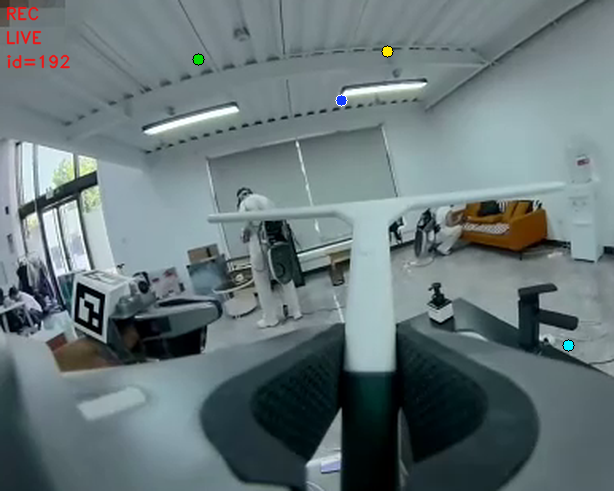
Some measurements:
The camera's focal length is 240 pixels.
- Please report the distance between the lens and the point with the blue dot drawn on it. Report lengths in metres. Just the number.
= 3.73
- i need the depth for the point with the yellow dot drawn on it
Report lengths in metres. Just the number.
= 2.20
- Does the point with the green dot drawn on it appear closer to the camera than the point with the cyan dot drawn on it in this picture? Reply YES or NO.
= NO.
